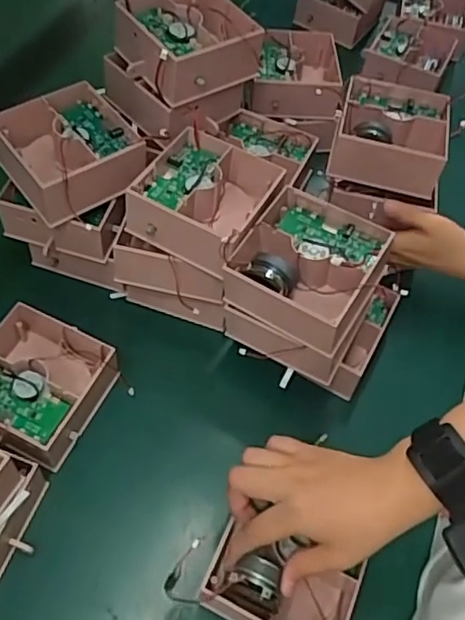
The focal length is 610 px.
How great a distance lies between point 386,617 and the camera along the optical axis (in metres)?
0.468

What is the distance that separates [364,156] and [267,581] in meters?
0.357

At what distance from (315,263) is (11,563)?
0.319 meters

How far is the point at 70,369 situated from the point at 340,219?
0.268m

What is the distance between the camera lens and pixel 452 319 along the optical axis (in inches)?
24.02

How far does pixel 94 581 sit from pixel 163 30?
0.466m

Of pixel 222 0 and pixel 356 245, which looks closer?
pixel 356 245

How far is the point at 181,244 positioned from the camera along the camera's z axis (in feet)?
1.609

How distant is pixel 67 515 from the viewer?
0.492m

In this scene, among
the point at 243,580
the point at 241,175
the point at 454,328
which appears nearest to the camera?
the point at 243,580

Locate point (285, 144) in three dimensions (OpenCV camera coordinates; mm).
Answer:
(54, -169, 607)

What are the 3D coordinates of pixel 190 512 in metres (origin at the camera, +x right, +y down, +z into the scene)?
(-0.034, 0.165, 0.512)

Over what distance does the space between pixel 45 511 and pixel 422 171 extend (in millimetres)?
430

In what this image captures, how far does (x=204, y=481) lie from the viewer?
52.5cm

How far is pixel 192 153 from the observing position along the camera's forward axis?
0.528 m

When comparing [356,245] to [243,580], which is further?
[356,245]

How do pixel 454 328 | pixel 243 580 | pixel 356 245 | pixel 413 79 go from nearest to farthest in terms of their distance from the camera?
pixel 243 580, pixel 356 245, pixel 454 328, pixel 413 79

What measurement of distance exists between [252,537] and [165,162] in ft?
0.999

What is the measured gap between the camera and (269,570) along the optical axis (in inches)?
16.98

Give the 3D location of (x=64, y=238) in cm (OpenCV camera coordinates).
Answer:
(-15.4, -6.6, 55.0)

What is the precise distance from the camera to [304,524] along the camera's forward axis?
0.403 metres

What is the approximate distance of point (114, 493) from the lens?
508 millimetres

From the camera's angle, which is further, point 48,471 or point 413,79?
point 413,79
